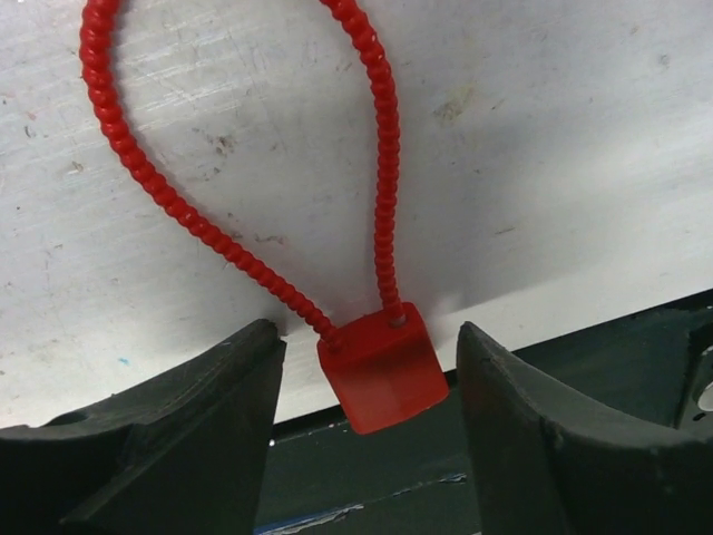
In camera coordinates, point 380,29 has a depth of 10.4cm.
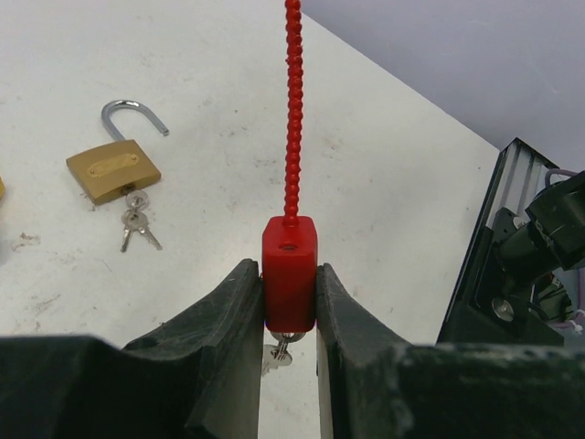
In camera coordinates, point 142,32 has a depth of 51.9cm.
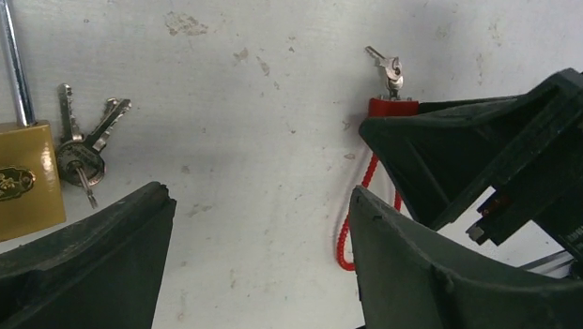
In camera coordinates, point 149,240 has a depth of 12.3cm.
